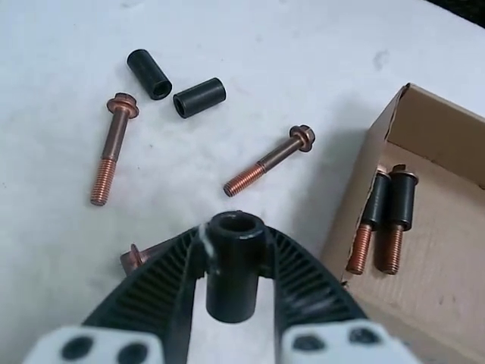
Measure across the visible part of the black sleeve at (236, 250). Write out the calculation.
Real size ≈ 4.2 cm
Edge pixels: (232, 210), (244, 321)
Apparent size = sqrt((244 - 232)^2 + (321 - 210)^2) = 112 px
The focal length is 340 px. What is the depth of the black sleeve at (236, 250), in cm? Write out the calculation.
Depth = focal length * real size / apparent size = 340 * 4.2 / 112 = 12.8 cm
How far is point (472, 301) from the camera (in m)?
0.224
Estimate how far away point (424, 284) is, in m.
0.220
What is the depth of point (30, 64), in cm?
24.2
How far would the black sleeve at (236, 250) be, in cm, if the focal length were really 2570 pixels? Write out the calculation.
Depth = focal length * real size / apparent size = 2570 * 4.2 / 112 = 96.4 cm
